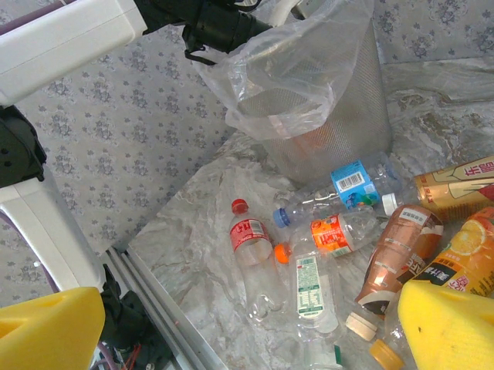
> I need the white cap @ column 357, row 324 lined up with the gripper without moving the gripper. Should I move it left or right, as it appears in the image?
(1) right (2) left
(2)
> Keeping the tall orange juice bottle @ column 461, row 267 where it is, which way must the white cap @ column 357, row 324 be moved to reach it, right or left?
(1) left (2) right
(2)
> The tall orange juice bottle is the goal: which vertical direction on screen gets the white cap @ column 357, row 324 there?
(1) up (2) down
(1)
